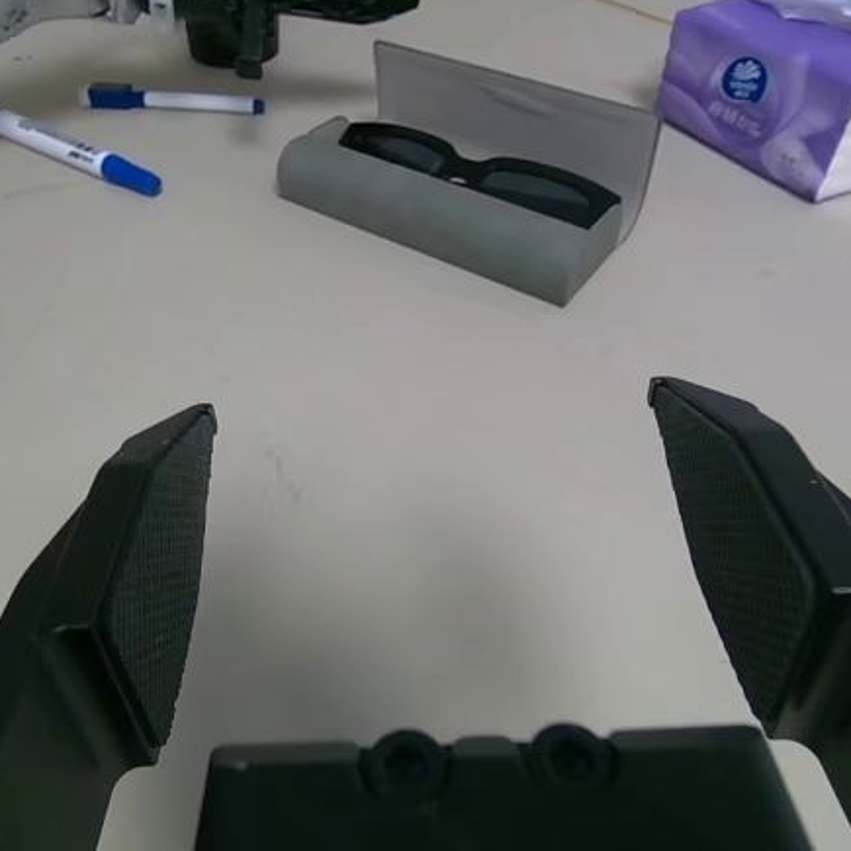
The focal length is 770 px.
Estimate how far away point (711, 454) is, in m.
0.11
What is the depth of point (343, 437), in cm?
26.3
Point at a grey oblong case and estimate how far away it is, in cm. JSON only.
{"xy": [492, 112], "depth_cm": 37.9}
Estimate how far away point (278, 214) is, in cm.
37.1
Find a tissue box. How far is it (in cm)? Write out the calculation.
Position in the image: (826, 108)
Endpoints: (801, 194), (833, 27)
Apparent span = √((833 - 801)² + (194 - 27)²) = 170 px
Real span ≈ 8.7 cm
Depth = focal length × real span / apparent span = 770 × 8.7 / 170 = 39.4 cm
